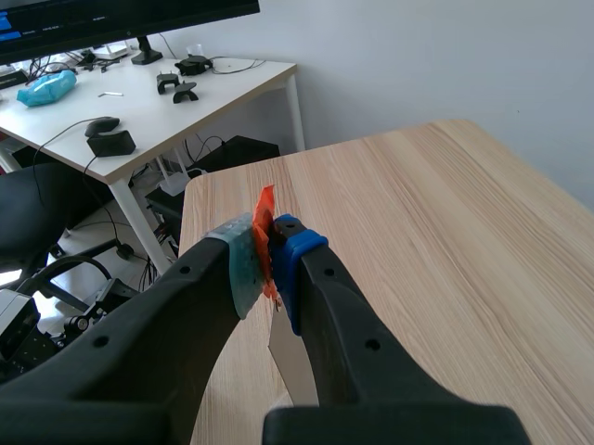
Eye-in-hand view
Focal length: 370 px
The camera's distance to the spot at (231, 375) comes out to four hundred five millimetres.
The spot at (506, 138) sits eight hundred eighty-eight millimetres from the camera.
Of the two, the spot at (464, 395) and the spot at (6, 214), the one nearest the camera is the spot at (464, 395).
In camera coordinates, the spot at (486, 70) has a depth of eight hundred twenty-three millimetres.
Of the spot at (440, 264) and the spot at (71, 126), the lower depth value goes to the spot at (440, 264).
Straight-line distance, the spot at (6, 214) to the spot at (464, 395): one thousand four hundred twenty-eight millimetres.
